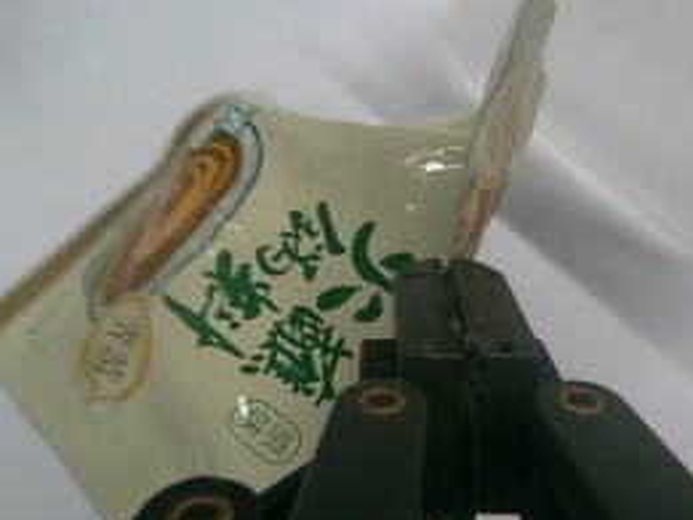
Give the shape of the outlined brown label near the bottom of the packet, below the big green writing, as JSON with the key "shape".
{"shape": "rounded rectangle"}
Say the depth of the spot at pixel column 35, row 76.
23.5 cm
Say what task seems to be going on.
Gripping a food packet
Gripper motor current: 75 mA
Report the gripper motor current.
75 mA
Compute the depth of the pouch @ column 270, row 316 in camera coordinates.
16.5 cm
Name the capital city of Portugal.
Lisbon
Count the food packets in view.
One
